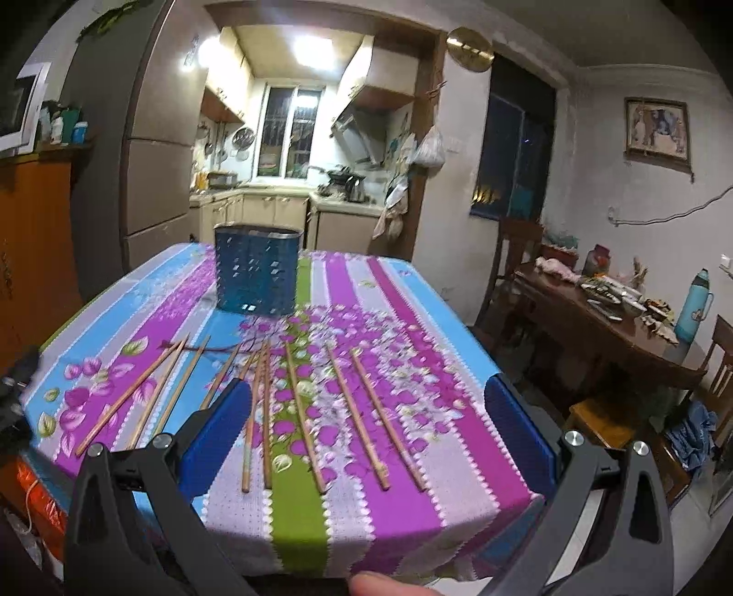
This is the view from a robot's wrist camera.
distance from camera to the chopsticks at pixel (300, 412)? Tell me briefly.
Depth: 28 centimeters.

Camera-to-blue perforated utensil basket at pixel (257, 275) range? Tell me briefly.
I'd estimate 42 centimeters.

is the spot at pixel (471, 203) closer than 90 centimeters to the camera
No

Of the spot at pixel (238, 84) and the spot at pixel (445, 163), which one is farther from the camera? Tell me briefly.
The spot at pixel (238, 84) is deeper.

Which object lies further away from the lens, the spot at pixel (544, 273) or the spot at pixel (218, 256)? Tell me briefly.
The spot at pixel (544, 273), it's more distant.

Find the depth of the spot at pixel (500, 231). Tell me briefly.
Maybe 180 centimeters.

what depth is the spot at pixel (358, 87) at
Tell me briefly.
That's 155 centimeters.

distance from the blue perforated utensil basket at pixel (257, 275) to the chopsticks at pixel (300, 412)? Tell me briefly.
24 centimeters or so.

